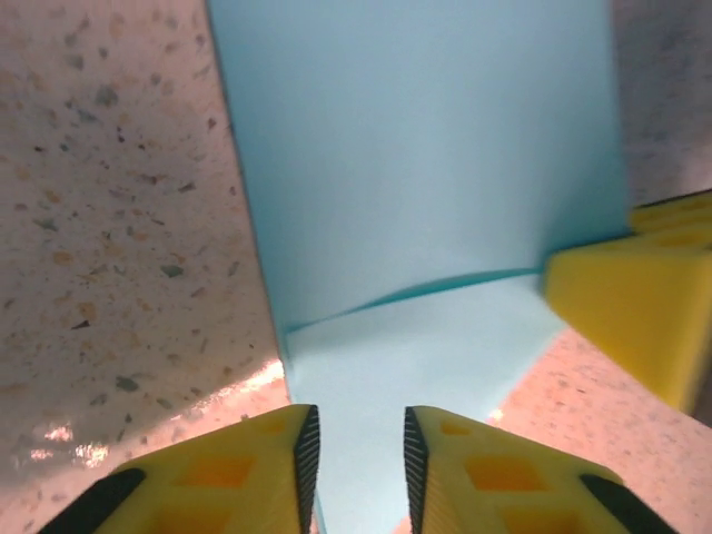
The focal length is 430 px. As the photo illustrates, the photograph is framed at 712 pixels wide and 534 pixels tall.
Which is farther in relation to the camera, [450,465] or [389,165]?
[389,165]

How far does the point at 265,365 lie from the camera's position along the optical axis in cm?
10.7

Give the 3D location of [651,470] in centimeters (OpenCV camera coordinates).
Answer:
(15.3, 10.5, 22.1)

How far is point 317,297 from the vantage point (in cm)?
10.9

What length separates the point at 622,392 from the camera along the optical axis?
18.9 cm

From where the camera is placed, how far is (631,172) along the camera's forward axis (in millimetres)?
156

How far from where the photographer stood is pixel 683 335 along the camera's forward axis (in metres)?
0.086

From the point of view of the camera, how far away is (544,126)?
0.131 meters

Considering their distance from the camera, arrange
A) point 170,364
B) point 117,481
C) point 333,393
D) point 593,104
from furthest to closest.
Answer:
point 593,104 → point 333,393 → point 170,364 → point 117,481

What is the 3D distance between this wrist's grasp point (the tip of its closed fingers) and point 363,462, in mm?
43

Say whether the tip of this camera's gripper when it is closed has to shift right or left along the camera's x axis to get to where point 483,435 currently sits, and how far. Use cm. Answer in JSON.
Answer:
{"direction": "right", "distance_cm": 2.1}

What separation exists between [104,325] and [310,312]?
0.046 metres

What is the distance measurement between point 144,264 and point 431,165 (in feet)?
0.243

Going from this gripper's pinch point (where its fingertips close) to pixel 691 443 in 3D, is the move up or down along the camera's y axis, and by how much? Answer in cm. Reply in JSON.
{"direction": "down", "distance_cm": 6.3}

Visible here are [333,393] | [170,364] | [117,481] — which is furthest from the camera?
[333,393]

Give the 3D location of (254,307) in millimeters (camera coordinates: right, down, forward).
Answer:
(-24, 10, 102)

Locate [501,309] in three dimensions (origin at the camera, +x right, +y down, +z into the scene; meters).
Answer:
(0.047, 0.014, 0.141)

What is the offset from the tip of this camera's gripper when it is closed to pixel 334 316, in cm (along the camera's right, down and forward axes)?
(-0.7, -2.1, 2.0)

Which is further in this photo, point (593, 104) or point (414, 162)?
point (593, 104)

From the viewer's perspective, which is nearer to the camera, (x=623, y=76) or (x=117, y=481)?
(x=117, y=481)

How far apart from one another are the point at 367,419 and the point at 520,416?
0.067 m

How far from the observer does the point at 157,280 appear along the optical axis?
91 millimetres

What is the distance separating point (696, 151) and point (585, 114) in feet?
0.237

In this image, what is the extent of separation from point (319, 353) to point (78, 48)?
0.269ft

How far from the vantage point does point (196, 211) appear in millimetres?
91

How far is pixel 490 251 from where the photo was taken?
5.22 inches
